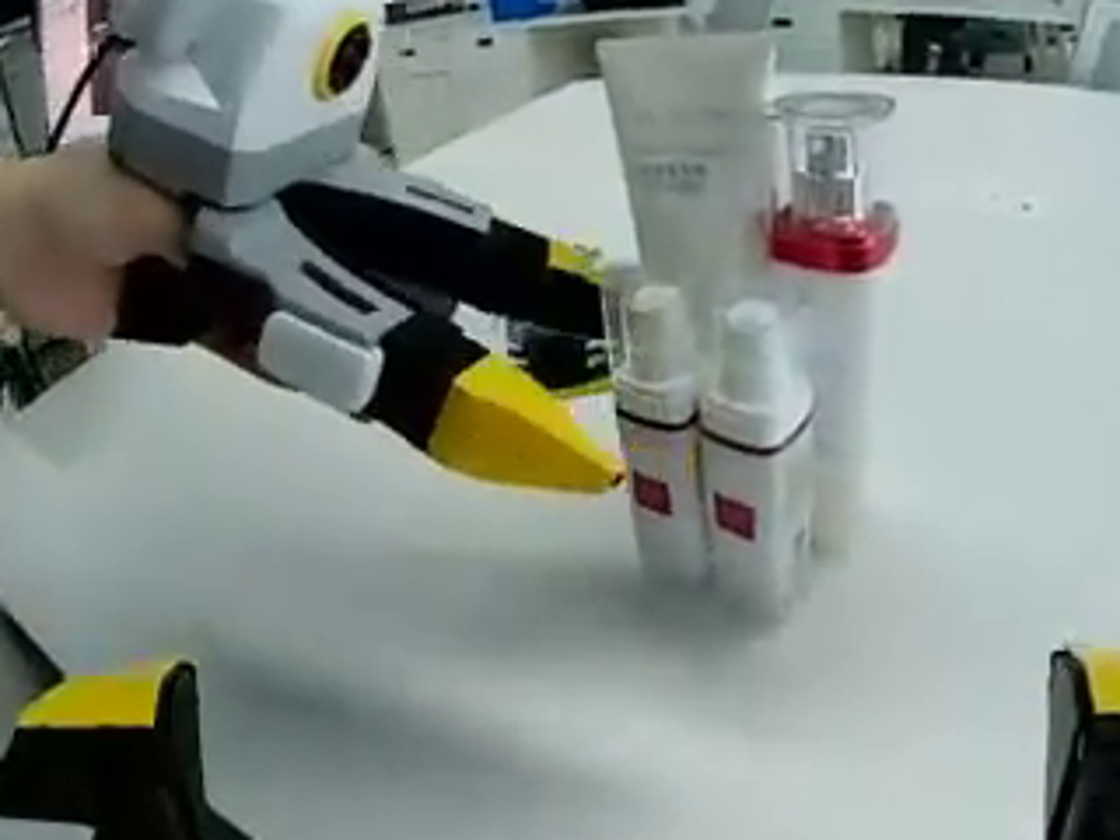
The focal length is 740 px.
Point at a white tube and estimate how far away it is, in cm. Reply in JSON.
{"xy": [687, 96], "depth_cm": 23.1}
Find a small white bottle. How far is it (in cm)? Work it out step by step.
Location: (757, 411)
Edges: (701, 458), (810, 458)
Size in pixels = 810 - 701 = 109 px
Actual size: about 3.3 cm
Distance = focal length * actual size / size in pixels = 740 * 3.3 / 109 = 22.4 cm
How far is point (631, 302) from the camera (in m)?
0.221
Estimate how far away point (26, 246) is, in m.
0.189
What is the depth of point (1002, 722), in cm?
19.3
